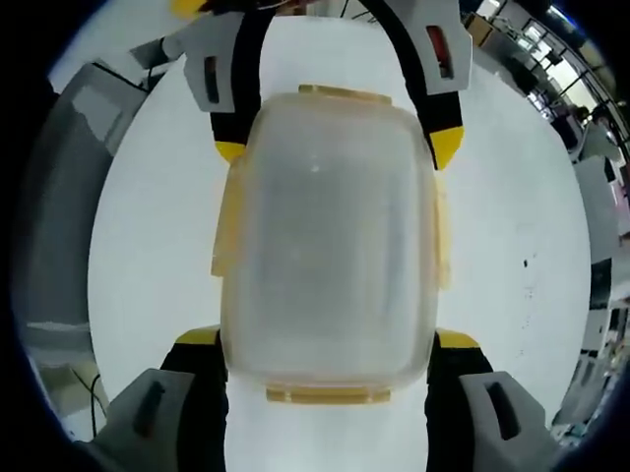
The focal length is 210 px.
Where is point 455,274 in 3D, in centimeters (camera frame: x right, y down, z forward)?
(12.6, 3.4, 16.8)

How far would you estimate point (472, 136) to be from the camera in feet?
0.673

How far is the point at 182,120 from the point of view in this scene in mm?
181

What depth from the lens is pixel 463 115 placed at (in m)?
0.212

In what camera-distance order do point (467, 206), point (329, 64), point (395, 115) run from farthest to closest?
1. point (329, 64)
2. point (467, 206)
3. point (395, 115)

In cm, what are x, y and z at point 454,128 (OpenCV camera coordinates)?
(6.8, -5.7, 8.1)

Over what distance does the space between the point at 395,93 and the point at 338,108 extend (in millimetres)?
154

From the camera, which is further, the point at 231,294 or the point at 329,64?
the point at 329,64

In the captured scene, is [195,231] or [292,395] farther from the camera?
[195,231]

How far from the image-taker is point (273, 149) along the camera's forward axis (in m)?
0.113

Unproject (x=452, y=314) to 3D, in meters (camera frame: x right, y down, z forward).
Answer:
(0.123, 0.071, 0.161)

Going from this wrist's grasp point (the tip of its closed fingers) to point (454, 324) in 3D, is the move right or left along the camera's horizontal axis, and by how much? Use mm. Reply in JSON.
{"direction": "right", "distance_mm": 115}

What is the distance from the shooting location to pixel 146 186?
0.537 feet

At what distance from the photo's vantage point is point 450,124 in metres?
0.079

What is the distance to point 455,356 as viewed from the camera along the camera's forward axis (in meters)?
0.066

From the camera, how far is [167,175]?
167 millimetres

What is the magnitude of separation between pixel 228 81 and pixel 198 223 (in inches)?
5.06

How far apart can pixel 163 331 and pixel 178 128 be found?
22.4 cm

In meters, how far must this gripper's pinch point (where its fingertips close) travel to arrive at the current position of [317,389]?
0.049

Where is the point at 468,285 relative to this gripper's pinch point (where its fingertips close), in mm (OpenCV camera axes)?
(133, -9, 40)

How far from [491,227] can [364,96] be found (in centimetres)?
19.5

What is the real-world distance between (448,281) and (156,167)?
0.326 meters

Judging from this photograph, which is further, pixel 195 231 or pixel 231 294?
pixel 195 231

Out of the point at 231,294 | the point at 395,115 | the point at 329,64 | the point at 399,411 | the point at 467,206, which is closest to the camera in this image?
the point at 231,294

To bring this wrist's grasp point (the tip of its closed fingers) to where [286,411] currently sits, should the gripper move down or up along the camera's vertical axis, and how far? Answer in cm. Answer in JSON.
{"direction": "down", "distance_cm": 9.7}

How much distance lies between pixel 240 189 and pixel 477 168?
259 mm

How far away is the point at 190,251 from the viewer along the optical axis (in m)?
0.156
